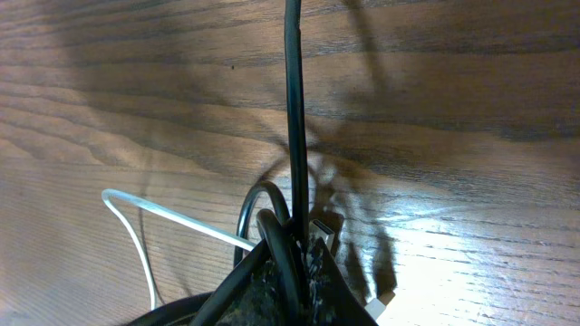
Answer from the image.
The distance from the camera to pixel column 367, row 257 comes out to 0.124 m.
The distance from the camera to pixel column 319, row 192 comes out to 0.127 m.
The distance from the camera to pixel column 270, row 32 comes out to 0.120 m.
The distance from the camera to pixel column 189, row 147 comes out to 0.154 m.
The distance from the camera to pixel column 445, row 83 comes out to 0.097 m.
The distance from the camera to pixel column 175, row 72 comes out to 0.147 m.
From the lens, pixel column 134, row 124 is about 0.169 m away.
The actual distance between pixel column 175, row 72 and pixel column 134, row 124 is close to 0.046 m.
